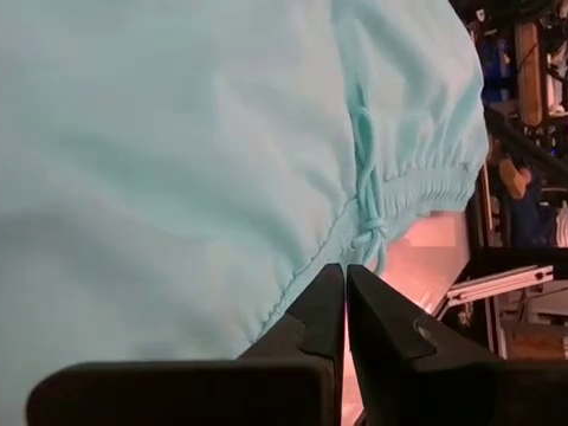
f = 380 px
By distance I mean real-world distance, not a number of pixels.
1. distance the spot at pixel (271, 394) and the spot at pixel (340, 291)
0.052 meters
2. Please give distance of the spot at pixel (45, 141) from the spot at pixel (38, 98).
0.015 meters
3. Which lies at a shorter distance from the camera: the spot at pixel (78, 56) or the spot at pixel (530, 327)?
the spot at pixel (78, 56)
